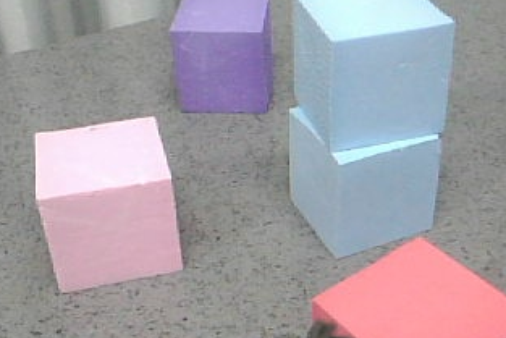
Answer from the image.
### How far is the purple cube at (219,31) away from the pink cube at (107,206) (centimetres)? Answer in JSON.
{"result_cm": 17.4}

### What would you say the width of the pink cube at (107,206) is (centimetres)? Answer in JSON.
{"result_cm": 6.1}

### Which is closer to the camera if you compare the purple cube at (219,31) and the pink cube at (107,206)? Answer in JSON.
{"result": "pink cube"}

